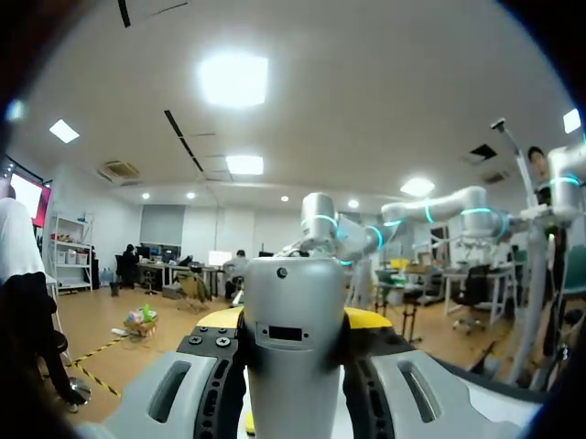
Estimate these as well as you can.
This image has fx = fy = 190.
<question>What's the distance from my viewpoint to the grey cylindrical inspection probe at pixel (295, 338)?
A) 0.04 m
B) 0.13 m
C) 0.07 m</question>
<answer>C) 0.07 m</answer>
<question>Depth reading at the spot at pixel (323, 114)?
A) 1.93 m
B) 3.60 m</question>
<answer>A) 1.93 m</answer>
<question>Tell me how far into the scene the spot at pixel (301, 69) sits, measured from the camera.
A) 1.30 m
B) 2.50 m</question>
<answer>A) 1.30 m</answer>
